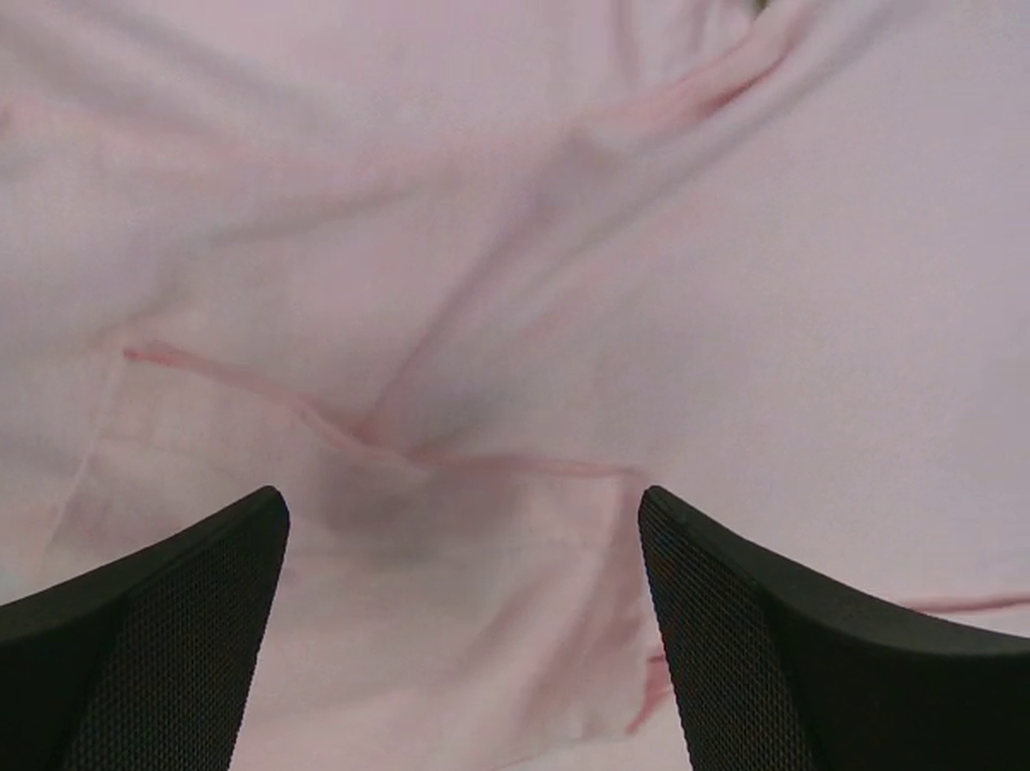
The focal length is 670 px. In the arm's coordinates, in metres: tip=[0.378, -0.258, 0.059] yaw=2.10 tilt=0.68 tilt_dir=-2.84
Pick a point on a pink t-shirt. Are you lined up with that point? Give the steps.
Pink t-shirt: pixel (461, 272)
Going straight down, the gripper lands at: (437, 450)
Gap right in the image ≈ 0.007 m
Gap up in the image ≈ 0.050 m
Image right, in the arm's axes = (cos(yaw), sin(yaw)) = (cos(2.10), sin(2.10)) = (-0.505, 0.863)
Image up, in the arm's axes = (-sin(yaw), cos(yaw)) = (-0.863, -0.505)
Move = gap right × image right + gap up × image up = 0.007 × (-0.505, 0.863) + 0.050 × (-0.863, -0.505) = (-0.047, -0.019) m
Goal = tip + move = (0.378, -0.258) + (-0.047, -0.019) = (0.331, -0.277) m
Length of the move = √((-0.047)² + (-0.019)²) = 0.051 m
Lined up (within 0.02 m)? 0.051 ≥ 0.02, so no
